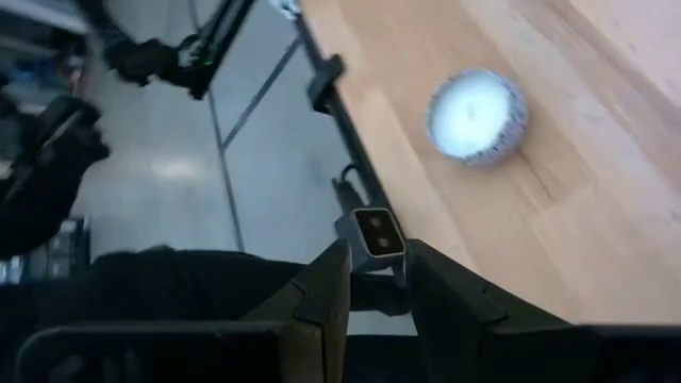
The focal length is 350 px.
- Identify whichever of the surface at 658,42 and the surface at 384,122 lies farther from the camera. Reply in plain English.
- The surface at 384,122, by depth.
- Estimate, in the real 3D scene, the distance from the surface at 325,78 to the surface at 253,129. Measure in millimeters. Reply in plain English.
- Somewhere around 2055 millimeters.
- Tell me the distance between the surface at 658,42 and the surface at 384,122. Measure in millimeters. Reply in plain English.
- Roughly 190 millimeters.
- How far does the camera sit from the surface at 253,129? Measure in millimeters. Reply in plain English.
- 2323 millimeters or so.
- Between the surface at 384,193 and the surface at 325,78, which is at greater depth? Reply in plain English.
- The surface at 325,78, it's more distant.
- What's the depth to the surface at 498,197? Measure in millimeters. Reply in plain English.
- Depth: 239 millimeters.
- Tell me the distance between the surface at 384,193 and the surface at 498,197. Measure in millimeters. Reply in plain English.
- Looks like 103 millimeters.
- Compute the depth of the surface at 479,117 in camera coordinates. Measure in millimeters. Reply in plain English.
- 218 millimeters from the camera.
